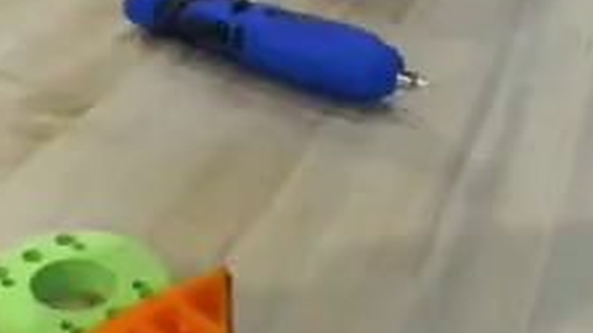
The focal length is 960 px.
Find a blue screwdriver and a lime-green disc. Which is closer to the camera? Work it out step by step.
Blue screwdriver: pixel (311, 51), depth ~ 60.3 cm
Lime-green disc: pixel (59, 284), depth ~ 43.3 cm
Compare the depths: 43.3 < 60.3
Answer: lime-green disc
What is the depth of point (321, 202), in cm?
52.3
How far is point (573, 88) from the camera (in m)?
0.656
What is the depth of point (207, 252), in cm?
48.1
